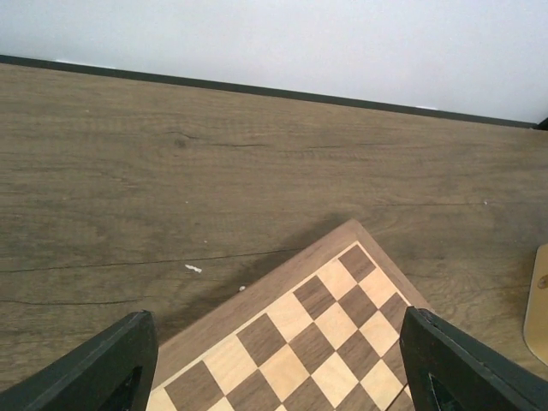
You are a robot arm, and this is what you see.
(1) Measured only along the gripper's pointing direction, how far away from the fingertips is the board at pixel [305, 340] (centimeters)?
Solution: 13.2 cm
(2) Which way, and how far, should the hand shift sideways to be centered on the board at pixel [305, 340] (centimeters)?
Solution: 2.2 cm to the right
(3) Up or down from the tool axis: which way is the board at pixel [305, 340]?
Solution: down
